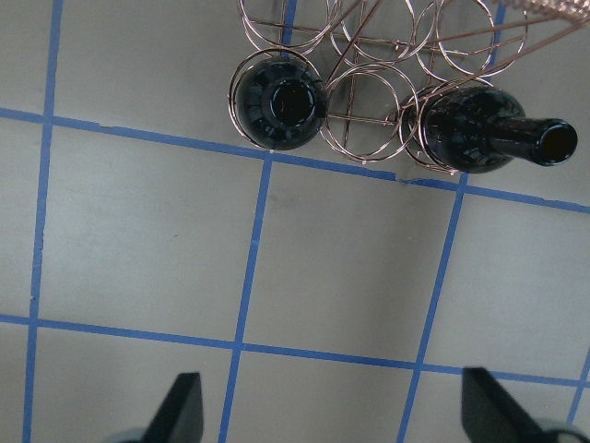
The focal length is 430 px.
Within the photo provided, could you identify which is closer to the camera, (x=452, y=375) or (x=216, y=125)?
(x=216, y=125)

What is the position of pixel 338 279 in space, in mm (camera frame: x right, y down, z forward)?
(47, 75, 526)

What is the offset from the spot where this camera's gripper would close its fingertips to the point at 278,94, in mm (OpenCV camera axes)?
(-23, -128, 75)

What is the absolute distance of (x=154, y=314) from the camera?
20.25 inches

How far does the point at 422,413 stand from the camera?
57.2cm

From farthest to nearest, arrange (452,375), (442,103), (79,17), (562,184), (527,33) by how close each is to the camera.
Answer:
(452,375) → (562,184) → (527,33) → (79,17) → (442,103)

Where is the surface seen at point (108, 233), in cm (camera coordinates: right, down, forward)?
(-22.2, 1.7, 49.2)

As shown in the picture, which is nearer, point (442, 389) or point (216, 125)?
point (216, 125)

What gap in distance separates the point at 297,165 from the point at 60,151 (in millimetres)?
263

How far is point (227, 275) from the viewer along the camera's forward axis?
513 mm

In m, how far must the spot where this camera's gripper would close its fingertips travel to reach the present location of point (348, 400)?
0.440

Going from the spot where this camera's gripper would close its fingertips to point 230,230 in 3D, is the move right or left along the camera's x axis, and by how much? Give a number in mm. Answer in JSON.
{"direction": "left", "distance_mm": 93}

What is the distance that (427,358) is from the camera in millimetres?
557

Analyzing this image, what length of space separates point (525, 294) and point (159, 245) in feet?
1.529

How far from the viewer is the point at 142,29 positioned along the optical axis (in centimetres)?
45.4

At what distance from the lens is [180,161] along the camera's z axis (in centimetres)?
48.3

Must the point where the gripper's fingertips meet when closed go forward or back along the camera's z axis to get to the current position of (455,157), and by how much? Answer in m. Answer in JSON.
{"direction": "forward", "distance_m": 0.194}

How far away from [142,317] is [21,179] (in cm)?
20.7

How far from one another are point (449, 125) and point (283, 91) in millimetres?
177

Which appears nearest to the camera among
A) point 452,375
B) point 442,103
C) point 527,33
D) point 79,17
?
point 442,103

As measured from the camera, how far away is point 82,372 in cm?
52.1

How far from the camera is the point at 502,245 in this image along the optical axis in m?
0.536

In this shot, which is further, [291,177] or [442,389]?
[442,389]

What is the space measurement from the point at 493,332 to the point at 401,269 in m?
0.157

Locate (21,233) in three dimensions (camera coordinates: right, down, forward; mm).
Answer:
(-318, 17, 484)

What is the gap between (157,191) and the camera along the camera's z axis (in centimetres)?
48.7

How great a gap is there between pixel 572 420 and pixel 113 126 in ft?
2.341
